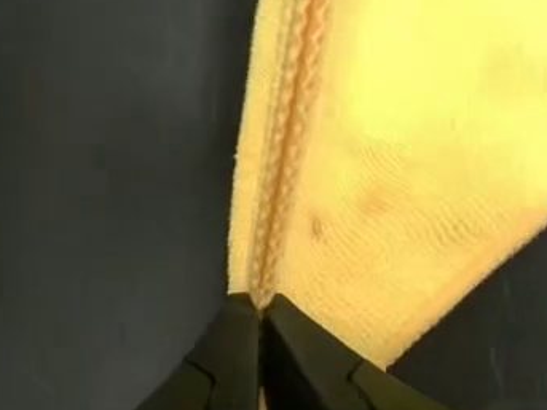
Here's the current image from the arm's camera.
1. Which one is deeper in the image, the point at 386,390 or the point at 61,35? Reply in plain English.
It's the point at 61,35.
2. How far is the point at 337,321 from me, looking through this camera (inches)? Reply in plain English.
5.0 in from the camera.
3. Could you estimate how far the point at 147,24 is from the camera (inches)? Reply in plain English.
About 6.1 in from the camera.
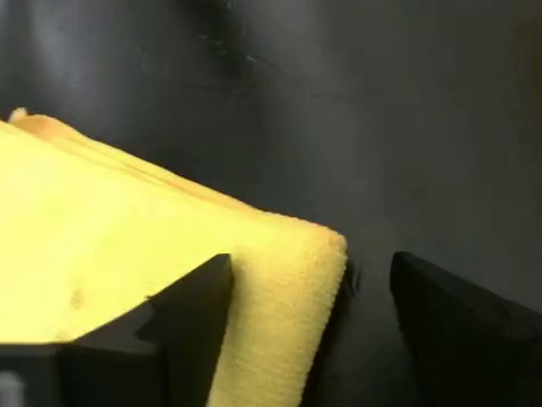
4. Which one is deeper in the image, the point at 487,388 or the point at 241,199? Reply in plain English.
It's the point at 241,199.
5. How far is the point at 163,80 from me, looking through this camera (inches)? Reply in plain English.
6.5 in from the camera.
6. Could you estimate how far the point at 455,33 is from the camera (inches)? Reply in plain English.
About 5.1 in from the camera.
